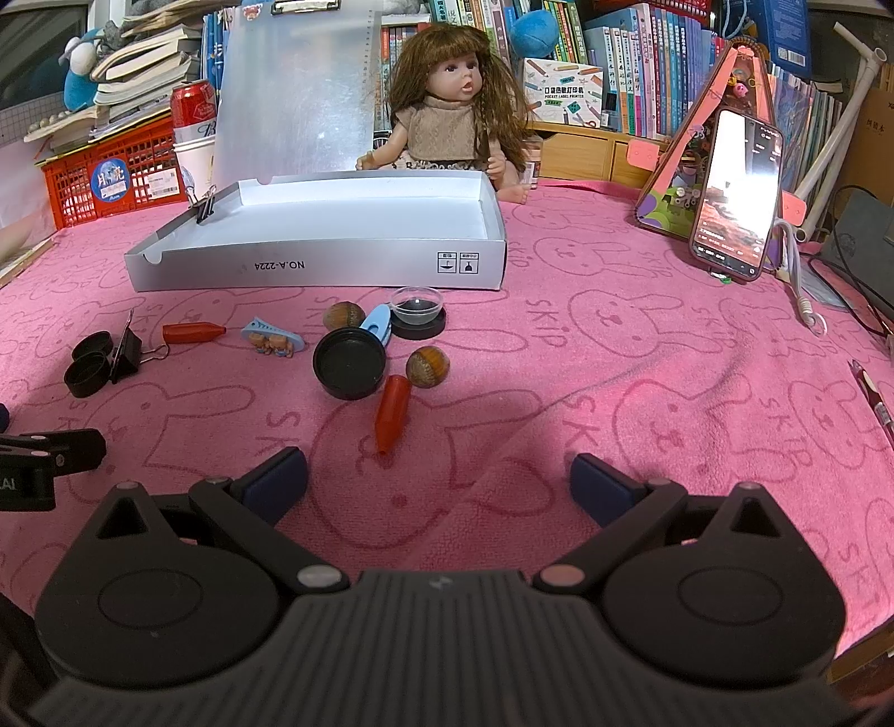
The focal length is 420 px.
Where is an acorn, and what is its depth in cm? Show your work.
Location: (428, 367)
Edges: (408, 380), (445, 355)
Apparent size = sqrt((445 - 408)**2 + (380 - 355)**2) = 45 px
True size ~ 2.1 cm
Distance from the camera = focal length * true size / apparent size = 420 * 2.1 / 45 = 19.6 cm
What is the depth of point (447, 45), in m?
0.378
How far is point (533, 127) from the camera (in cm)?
50.9
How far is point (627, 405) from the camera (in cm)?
19.1
